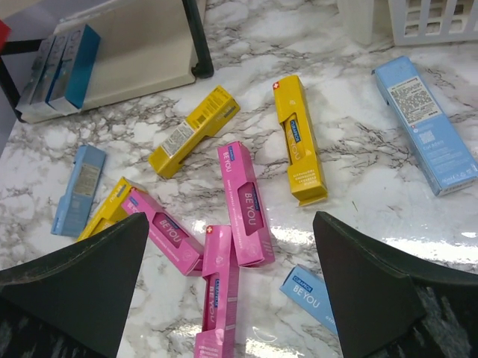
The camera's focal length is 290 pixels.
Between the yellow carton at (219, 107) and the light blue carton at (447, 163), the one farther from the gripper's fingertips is the yellow carton.
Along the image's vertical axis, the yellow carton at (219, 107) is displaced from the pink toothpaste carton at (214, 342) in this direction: up.
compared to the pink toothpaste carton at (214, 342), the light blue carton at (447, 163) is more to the right in this shot.
